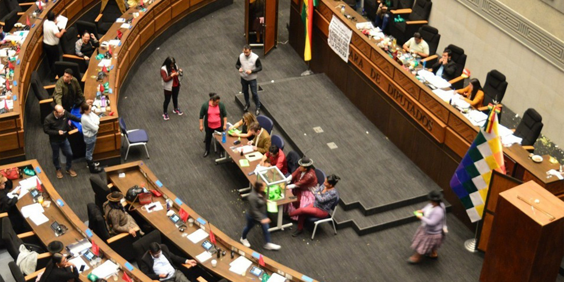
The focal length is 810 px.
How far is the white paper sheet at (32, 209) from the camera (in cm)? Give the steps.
Edges: (21, 213), (42, 206)
Physical size: about 30.3 cm
Apparent size = sqrt((42 - 21)^2 + (213 - 206)^2) = 22 px
Depth = focal length * physical size / apparent size = 810 * 30.3 / 22 = 1115.6 cm
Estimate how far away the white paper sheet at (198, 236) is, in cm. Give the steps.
Edges: (189, 240), (206, 231)
Physical size: about 24.2 cm
Apparent size = sqrt((206 - 189)^2 + (240 - 231)^2) = 19 px
Depth = focal length * physical size / apparent size = 810 * 24.2 / 19 = 1031.7 cm
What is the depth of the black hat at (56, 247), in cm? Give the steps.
Edges: (46, 247), (64, 247)
Physical size: about 21.3 cm
Apparent size = 64 - 46 = 18 px
Depth = focal length * physical size / apparent size = 810 * 21.3 / 18 = 958.5 cm
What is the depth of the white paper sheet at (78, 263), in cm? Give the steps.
Edges: (73, 257), (85, 270)
Physical size: about 21.9 cm
Apparent size = sqrt((85 - 73)^2 + (270 - 257)^2) = 18 px
Depth = focal length * physical size / apparent size = 810 * 21.9 / 18 = 985.5 cm
